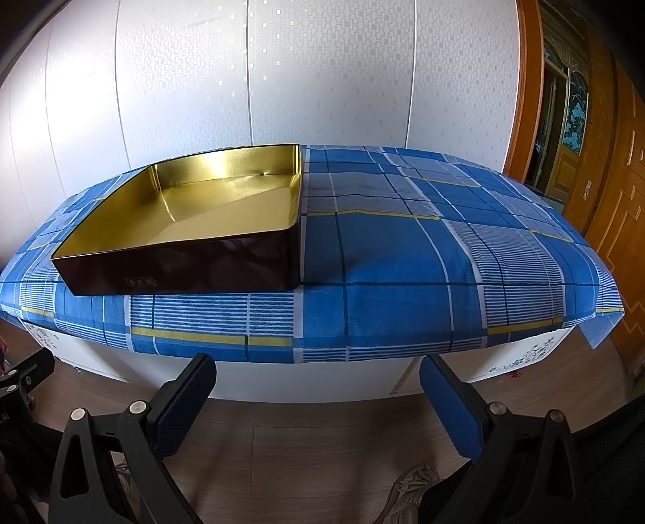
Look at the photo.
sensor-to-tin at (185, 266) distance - 7 inches
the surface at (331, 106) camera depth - 24 inches
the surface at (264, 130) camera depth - 25 inches
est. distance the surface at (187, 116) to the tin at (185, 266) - 28 inches
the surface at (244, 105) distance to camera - 23 inches
